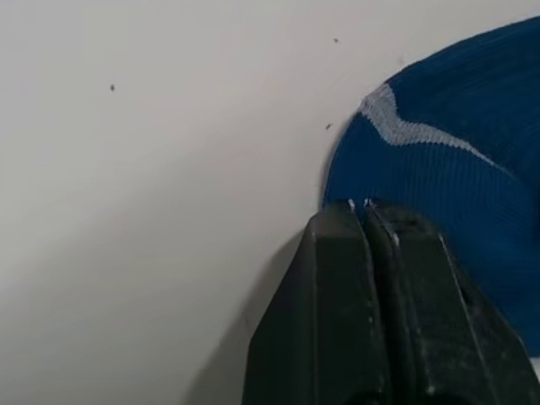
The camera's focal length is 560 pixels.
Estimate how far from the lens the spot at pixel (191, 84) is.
0.114 m.
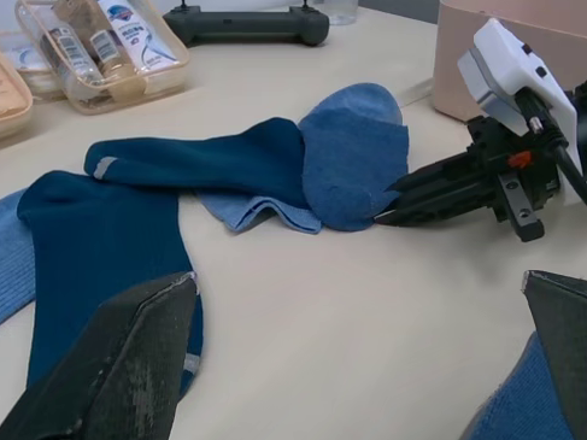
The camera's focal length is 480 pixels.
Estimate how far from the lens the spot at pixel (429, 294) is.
0.253 m.
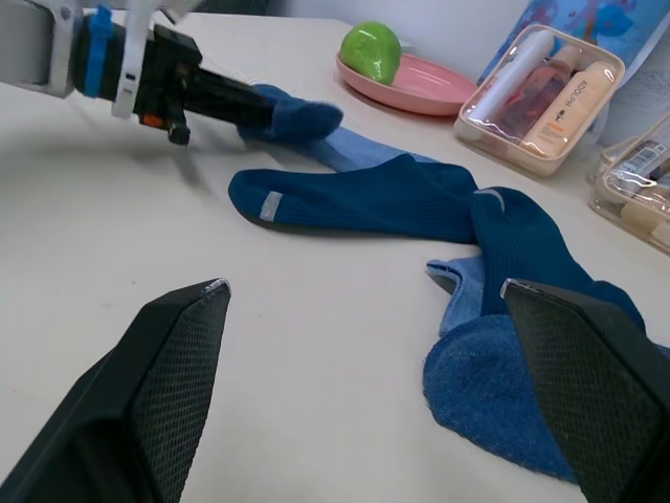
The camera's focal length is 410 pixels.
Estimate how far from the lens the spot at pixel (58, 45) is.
0.228 m.
